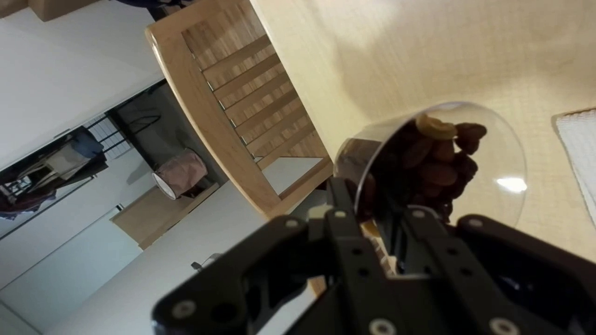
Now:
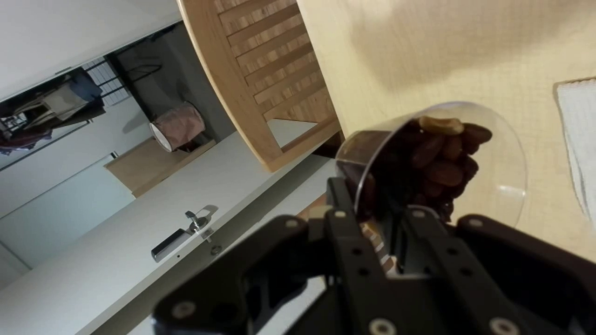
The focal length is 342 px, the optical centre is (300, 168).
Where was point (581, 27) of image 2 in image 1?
[570, 58]
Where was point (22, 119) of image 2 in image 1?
[26, 182]
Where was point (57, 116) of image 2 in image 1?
[60, 176]
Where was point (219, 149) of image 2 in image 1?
[222, 192]
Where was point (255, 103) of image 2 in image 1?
[247, 153]
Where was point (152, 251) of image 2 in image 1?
hidden
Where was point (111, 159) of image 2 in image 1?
[116, 212]
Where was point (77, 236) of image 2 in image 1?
[86, 294]
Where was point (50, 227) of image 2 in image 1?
[59, 288]
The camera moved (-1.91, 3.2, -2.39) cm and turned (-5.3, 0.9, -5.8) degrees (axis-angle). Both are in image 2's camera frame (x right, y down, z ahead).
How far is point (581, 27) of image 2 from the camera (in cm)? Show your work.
Match in image 1: (570, 58)
Lens distortion: small
Without the rotation = (570, 58) rotated by (5.3, -0.9, 5.8) degrees = (581, 52)
Disparity in y = 52 - 27 = 25 px
Pixels from centre = 52 - 168 = -116 px
Depth = (focal length * move down - pixels from centre * move ahead) / disparity = (342 * 3.2 - (-116) * (-2.39)) / 25 = (1094.4 - 277.24) / 25 = 817.16 / 25 = 32.7 cm
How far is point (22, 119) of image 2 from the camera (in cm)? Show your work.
Match in image 1: (26, 182)
Lens distortion: small
Without the rotation = (26, 182) rotated by (5.3, -0.9, 5.8) degrees = (17, 122)
Disparity in x = 17 - 22 = -5 px, too small to triangulate
Depth ≈ 286.2 cm
